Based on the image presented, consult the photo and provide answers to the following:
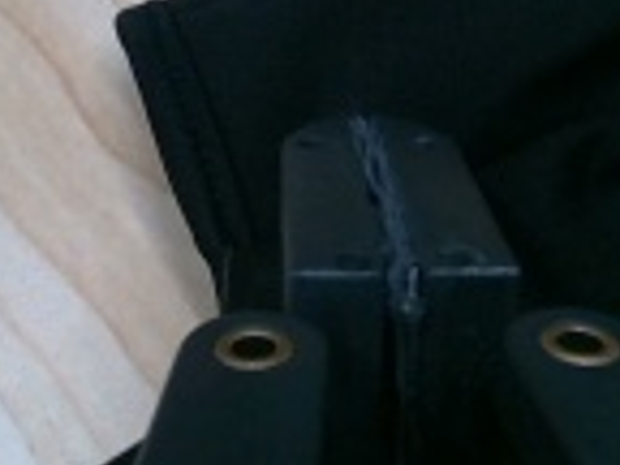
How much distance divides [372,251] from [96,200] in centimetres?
5.8

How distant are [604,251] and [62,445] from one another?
0.214 ft

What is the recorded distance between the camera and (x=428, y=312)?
7.4 cm

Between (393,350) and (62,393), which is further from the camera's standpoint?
(62,393)

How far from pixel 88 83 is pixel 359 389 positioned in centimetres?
7.2

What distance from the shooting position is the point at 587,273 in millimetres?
97

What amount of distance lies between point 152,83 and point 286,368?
0.180 feet

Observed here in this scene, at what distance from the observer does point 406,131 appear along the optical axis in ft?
0.314

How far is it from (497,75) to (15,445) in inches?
2.80

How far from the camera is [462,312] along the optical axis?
7.5cm

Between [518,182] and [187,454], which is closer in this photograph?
[187,454]

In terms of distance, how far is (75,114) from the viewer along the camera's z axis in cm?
13.0

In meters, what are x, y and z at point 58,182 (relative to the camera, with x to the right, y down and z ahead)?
(-0.034, -0.007, 0.125)

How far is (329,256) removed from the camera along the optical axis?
77 mm

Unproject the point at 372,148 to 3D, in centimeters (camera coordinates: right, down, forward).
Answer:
(0.6, -0.8, 9.2)

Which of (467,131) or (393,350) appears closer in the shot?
(393,350)

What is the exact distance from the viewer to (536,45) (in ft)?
0.357

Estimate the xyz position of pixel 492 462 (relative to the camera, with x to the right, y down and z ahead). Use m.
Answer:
(0.014, 0.018, 0.076)

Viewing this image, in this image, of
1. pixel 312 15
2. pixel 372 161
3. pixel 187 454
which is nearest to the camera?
pixel 187 454

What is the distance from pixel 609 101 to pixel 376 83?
0.089ft

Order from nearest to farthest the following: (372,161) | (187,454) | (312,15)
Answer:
1. (187,454)
2. (372,161)
3. (312,15)

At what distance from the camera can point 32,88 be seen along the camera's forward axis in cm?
13.2

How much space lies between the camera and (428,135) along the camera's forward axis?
0.308 ft
